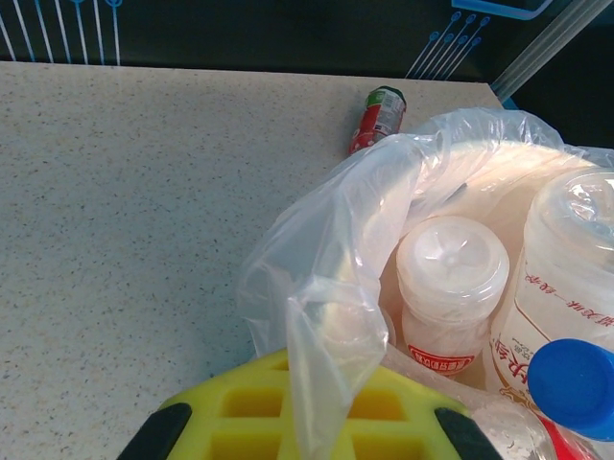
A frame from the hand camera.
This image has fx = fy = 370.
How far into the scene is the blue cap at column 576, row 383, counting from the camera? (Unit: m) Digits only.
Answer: 0.124
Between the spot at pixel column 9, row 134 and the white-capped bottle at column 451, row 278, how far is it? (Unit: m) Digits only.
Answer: 0.460
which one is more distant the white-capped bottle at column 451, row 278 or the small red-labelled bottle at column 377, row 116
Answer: small red-labelled bottle
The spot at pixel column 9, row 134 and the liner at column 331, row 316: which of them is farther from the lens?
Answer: spot at pixel column 9, row 134
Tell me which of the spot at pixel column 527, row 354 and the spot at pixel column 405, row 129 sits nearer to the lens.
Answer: spot at pixel column 527, row 354
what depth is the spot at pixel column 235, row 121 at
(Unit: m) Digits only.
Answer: 0.508
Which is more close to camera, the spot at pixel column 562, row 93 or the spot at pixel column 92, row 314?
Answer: spot at pixel column 92, row 314
